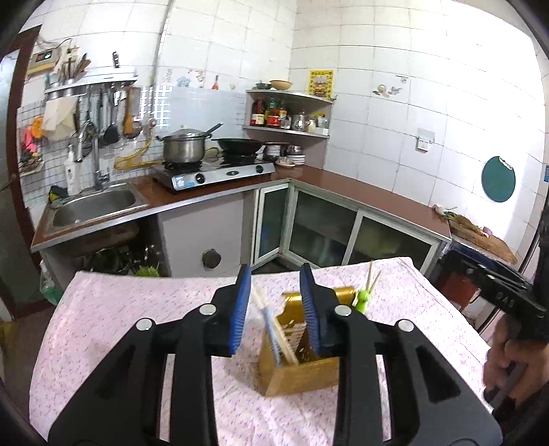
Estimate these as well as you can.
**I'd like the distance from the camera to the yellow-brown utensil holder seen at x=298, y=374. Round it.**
21 cm

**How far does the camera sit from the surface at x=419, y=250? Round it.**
99 cm

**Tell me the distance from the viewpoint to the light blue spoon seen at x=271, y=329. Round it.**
24 cm

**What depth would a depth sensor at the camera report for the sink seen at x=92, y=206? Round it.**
72 cm

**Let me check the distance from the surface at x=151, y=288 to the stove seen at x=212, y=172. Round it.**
76 cm

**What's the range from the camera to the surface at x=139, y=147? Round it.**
109 cm

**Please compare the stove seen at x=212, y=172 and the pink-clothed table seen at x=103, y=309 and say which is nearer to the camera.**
The pink-clothed table

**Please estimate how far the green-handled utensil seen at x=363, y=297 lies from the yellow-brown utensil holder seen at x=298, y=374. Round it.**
14 cm

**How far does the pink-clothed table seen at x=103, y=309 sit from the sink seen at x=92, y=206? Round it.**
68 cm

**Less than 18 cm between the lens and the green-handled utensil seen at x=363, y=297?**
No

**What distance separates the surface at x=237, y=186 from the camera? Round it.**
113 cm

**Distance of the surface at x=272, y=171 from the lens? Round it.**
140 cm

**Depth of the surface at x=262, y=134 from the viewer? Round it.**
181 cm

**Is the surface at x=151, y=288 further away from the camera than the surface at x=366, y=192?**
No

